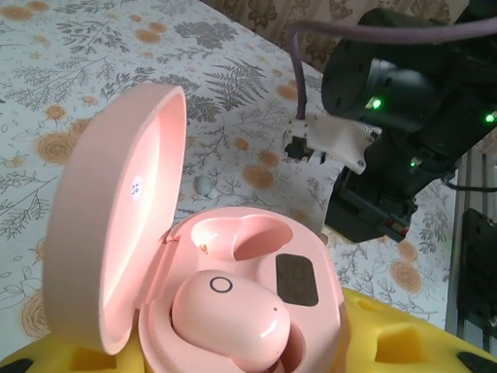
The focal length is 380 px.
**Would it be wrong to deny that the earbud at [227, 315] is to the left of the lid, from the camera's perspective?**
no

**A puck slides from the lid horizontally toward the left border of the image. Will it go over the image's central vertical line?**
no

